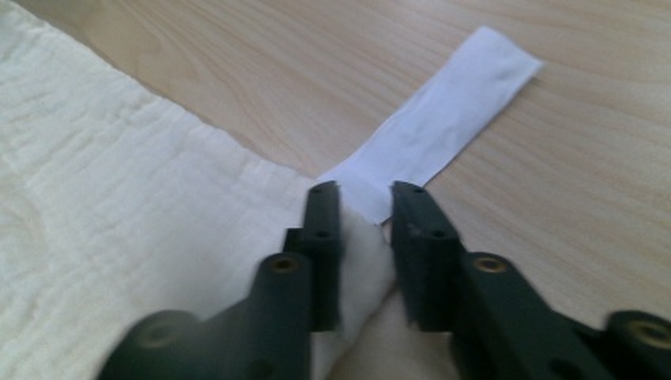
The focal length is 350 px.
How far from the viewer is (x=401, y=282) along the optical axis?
0.083m

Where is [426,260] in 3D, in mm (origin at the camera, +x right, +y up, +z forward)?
(19, -14, 70)

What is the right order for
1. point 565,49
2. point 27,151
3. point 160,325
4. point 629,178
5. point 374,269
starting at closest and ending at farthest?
point 160,325, point 374,269, point 629,178, point 565,49, point 27,151

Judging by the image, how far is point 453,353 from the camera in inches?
2.96

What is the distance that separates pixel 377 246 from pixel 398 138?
0.044 meters

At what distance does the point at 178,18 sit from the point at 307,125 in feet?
0.407

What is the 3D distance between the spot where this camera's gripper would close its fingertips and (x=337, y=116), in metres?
0.048

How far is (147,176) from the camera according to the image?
0.424 feet

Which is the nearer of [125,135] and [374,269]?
[374,269]

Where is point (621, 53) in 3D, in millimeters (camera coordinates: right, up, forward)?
(110, 53, 132)

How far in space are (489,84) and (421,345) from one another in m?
0.100

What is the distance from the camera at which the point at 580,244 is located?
0.102 meters

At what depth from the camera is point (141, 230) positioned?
0.367 ft

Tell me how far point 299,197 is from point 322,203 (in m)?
0.022

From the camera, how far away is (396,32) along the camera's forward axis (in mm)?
160

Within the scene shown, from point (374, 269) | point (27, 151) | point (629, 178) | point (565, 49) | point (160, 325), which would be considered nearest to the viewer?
point (160, 325)

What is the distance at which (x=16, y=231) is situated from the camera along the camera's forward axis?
0.125 meters

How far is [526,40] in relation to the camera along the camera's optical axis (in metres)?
0.143

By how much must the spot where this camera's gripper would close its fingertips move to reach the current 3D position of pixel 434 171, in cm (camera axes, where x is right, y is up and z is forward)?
(2.6, 1.3, 0.8)

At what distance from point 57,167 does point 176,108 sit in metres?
0.055

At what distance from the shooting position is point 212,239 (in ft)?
0.339

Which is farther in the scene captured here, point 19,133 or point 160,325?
point 19,133

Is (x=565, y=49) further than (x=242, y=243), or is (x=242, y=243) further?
(x=565, y=49)

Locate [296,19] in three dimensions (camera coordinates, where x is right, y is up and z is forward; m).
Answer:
(-0.020, 0.089, 0.179)

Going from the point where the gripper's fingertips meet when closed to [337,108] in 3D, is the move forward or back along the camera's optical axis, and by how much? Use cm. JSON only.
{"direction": "forward", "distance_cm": 3.2}

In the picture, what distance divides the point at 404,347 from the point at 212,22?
7.44 inches

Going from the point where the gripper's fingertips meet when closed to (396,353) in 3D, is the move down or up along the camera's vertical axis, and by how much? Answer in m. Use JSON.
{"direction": "down", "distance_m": 0.040}
